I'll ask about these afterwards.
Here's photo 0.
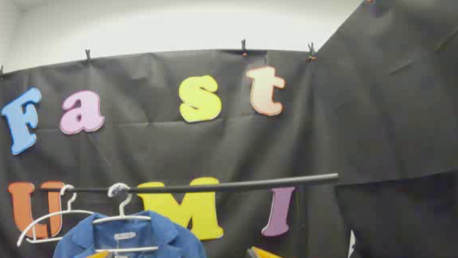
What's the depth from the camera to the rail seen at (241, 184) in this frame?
18.2 inches

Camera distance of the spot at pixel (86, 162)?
38.5 inches

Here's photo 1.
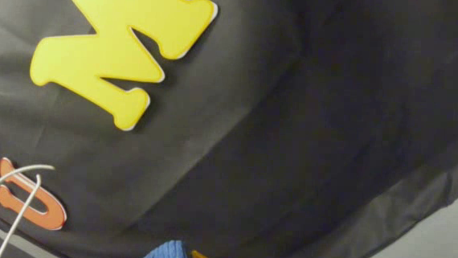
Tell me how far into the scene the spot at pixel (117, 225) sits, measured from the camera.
25.7 inches

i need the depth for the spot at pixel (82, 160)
21.6 inches

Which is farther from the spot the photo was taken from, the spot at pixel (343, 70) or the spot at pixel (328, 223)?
the spot at pixel (328, 223)

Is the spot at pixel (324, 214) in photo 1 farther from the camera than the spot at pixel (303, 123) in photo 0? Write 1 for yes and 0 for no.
0

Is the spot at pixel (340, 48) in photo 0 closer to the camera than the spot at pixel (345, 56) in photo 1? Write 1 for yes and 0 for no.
0

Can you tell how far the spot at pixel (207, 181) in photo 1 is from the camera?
23.2 inches

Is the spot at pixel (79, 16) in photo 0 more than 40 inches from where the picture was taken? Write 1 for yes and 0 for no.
1

